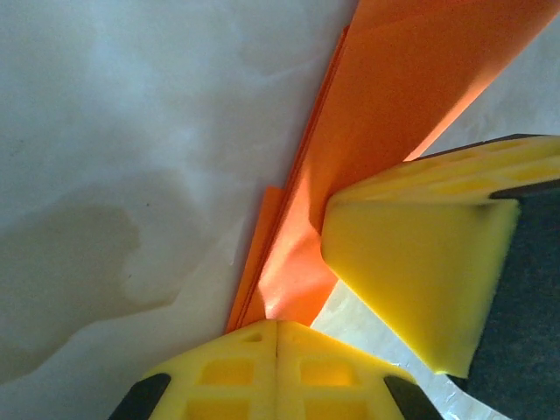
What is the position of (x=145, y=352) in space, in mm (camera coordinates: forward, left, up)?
(74, 28, -30)

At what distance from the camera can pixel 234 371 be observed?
7.1 cm

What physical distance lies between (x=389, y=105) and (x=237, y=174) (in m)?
0.052

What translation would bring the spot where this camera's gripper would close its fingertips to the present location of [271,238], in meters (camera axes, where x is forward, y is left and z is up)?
(-0.007, 0.001, 0.028)

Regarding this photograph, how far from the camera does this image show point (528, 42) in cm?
13.7

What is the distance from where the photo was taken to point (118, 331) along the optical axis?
0.069 m

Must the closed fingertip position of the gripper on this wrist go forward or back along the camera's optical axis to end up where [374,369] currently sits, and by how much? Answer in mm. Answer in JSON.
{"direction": "back", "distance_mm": 29}

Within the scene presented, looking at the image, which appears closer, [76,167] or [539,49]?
[76,167]

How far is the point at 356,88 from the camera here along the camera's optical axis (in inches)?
3.59

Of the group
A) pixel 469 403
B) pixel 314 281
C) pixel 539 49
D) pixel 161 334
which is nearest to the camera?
pixel 161 334

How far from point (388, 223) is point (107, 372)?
0.064 m

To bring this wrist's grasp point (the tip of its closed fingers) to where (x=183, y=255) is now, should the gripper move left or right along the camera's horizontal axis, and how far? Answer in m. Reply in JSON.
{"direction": "left", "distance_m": 0.020}

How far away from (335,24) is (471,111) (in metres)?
0.080

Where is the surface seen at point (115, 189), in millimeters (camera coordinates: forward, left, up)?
(63, 29, 4)

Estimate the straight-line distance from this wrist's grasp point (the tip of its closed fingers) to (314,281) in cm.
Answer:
1.9

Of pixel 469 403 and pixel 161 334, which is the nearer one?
pixel 161 334

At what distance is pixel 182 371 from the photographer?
0.211 ft

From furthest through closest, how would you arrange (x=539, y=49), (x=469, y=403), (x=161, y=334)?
1. (x=469, y=403)
2. (x=539, y=49)
3. (x=161, y=334)

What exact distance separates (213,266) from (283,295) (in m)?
0.023

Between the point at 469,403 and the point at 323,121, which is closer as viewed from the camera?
the point at 323,121

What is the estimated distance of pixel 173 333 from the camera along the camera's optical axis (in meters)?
0.077

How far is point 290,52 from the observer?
7.9 centimetres

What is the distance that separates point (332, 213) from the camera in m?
0.084

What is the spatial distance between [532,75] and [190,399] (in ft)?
0.653

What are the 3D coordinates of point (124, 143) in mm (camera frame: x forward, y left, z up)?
(62, 27, 13)

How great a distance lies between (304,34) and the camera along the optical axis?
0.081 m

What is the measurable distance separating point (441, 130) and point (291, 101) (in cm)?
6.6
